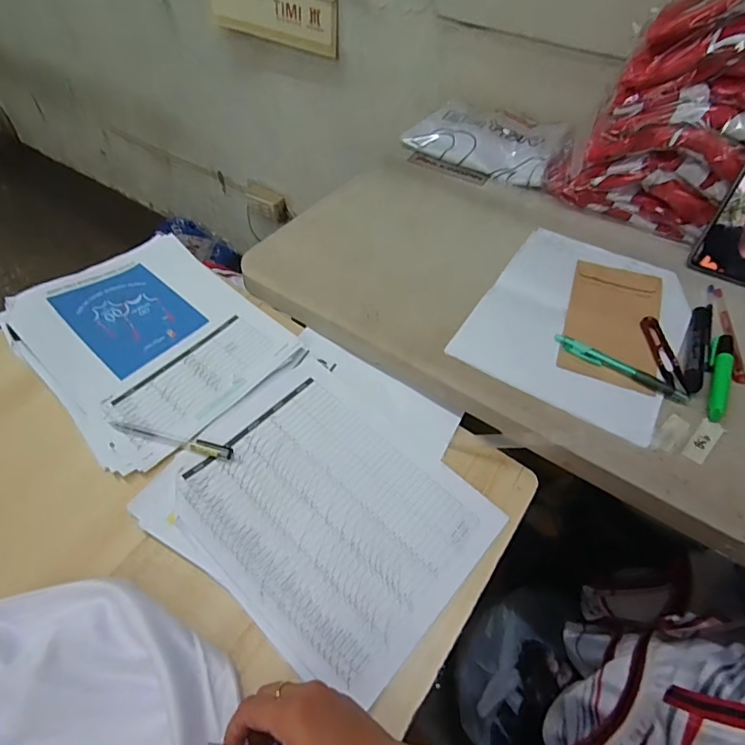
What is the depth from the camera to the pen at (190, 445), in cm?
46.6
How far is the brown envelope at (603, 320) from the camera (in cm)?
53.8
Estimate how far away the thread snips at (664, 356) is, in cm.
50.4
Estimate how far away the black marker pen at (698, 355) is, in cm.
50.6
